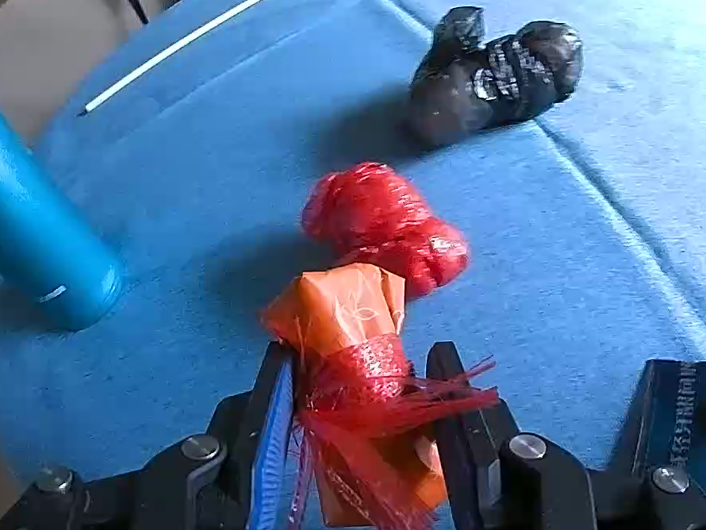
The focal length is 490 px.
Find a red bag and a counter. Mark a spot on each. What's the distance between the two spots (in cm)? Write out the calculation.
Red bag: at (385, 227), depth ≈ 21.7 cm
Counter: at (675, 203), depth ≈ 23.0 cm
Gap across the image ≈ 16.6 cm
Depth gap = 23.0 - 21.7 = 1.3 cm
Distance = √(gap across the image² + depth gap²) = √(16.6² + 1.3²) = 16.7 cm
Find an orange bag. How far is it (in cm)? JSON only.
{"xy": [358, 322], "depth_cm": 11.2}
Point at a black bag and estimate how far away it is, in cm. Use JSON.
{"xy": [496, 76], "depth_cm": 26.5}
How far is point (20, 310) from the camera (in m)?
0.284
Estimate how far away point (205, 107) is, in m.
0.388
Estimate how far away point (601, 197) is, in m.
0.245
